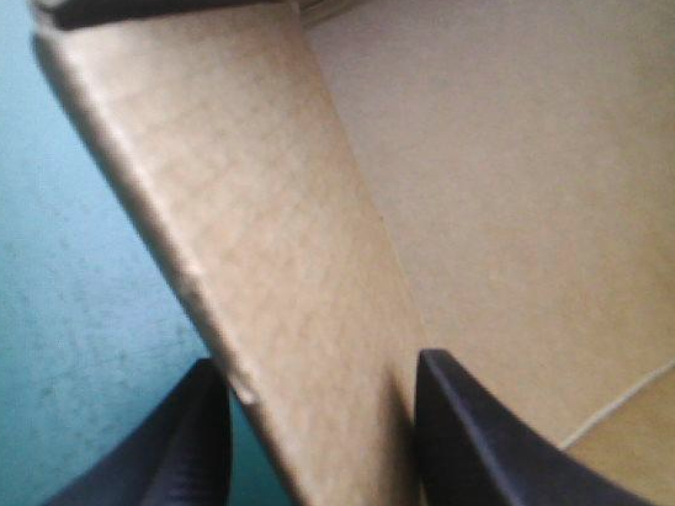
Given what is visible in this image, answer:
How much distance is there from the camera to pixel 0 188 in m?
0.350

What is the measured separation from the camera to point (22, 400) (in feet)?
1.004

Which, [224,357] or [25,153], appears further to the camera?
[25,153]

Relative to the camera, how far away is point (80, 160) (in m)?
0.373

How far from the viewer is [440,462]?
102mm

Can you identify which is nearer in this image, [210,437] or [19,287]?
[210,437]

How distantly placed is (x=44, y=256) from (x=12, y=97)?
0.372ft

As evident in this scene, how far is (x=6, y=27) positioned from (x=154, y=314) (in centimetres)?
22.5

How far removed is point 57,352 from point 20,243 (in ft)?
0.225

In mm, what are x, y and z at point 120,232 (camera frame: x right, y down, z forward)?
(-130, -13, 360)

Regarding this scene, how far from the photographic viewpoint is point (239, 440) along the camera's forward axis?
32.7 cm

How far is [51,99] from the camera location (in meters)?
0.385

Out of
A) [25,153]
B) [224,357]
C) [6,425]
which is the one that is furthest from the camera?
[25,153]

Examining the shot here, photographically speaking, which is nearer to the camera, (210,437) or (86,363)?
(210,437)

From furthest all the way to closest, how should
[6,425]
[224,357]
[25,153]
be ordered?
[25,153] > [6,425] > [224,357]

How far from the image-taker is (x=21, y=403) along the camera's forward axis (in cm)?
30.5

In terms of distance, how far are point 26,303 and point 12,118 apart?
0.124 metres

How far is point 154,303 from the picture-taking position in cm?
34.7

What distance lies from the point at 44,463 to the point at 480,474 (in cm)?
28.0

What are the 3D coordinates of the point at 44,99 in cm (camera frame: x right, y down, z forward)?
(-18.7, -9.9, 38.4)

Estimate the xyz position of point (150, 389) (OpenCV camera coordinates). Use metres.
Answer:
(-0.100, 0.073, 0.326)

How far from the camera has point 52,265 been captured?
13.36 inches
